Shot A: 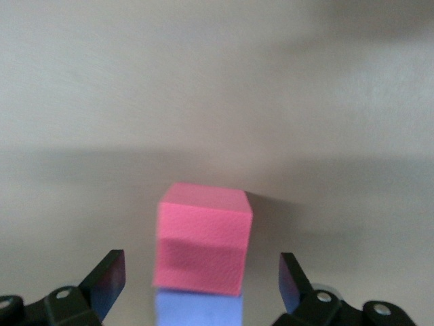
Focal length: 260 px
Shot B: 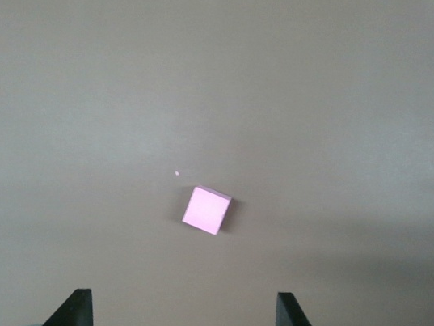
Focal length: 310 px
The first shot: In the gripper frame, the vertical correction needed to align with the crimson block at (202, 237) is 0.016 m up.
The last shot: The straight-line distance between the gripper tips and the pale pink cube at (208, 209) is 0.357 m.
